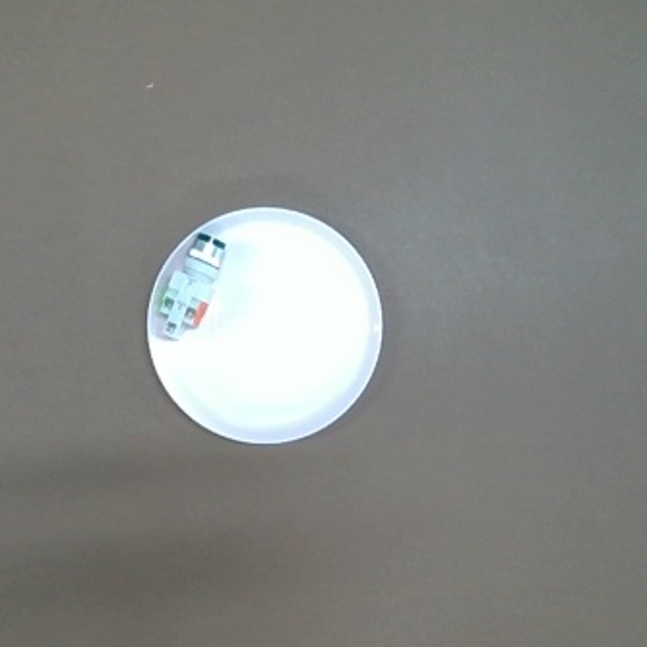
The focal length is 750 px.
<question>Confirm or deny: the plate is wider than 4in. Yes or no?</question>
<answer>Yes</answer>
